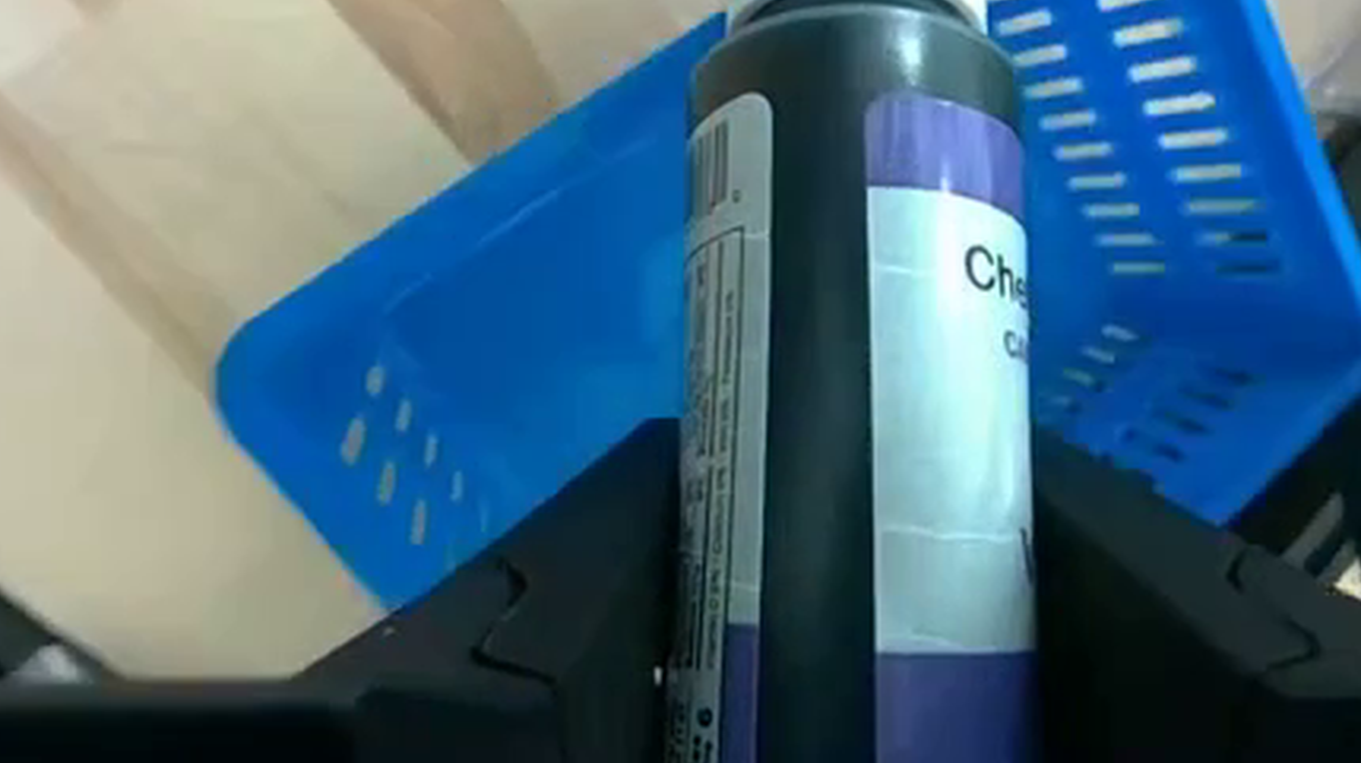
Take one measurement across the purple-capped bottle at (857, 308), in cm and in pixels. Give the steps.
Real size ≈ 2.9 cm
Opposite edges: (688, 308), (1027, 308)
Apparent size = 1027 - 688 = 339 px
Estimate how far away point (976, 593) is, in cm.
7.8
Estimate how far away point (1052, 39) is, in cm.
17.3
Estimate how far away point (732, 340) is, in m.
0.085
